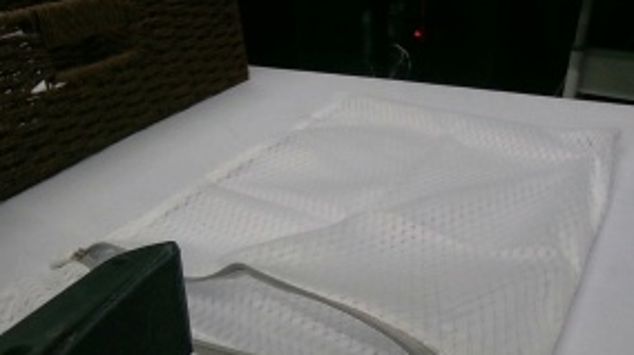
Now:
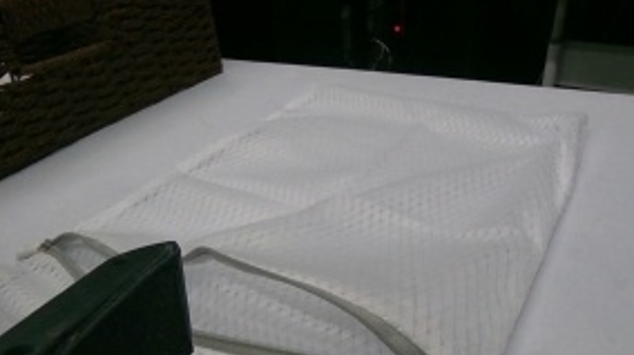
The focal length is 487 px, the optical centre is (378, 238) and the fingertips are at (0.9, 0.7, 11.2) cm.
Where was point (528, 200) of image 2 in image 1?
[564, 219]
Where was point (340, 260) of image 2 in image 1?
[374, 277]
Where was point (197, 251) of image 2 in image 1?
[232, 266]
